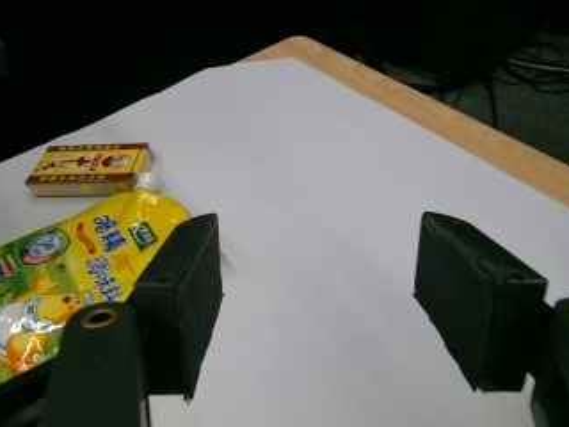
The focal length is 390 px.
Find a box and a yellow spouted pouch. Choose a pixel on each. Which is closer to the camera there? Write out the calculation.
Box: at (91, 169), depth ~ 40.6 cm
Yellow spouted pouch: at (70, 267), depth ~ 33.3 cm
Compare the depths: 33.3 < 40.6
Closer to the camera: yellow spouted pouch
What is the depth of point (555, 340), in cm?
6.1
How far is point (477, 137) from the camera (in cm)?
44.4
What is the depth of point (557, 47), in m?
1.76
